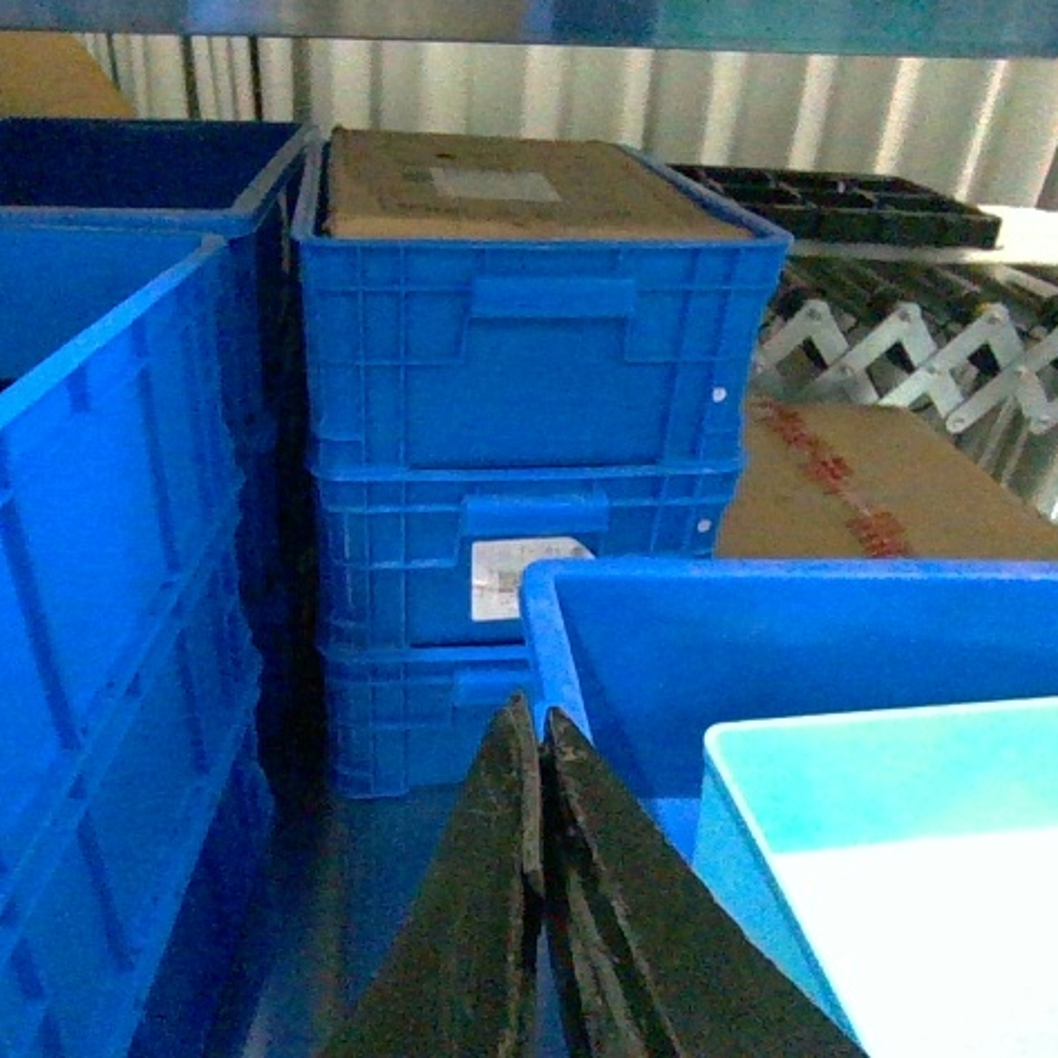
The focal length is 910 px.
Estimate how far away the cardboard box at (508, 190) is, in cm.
69.9
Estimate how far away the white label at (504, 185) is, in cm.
71.7
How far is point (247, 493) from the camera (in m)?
0.643
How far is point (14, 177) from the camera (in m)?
0.862
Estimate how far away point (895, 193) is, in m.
1.226
